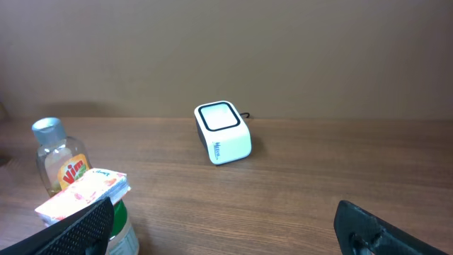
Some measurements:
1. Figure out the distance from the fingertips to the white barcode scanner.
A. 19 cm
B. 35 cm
B.
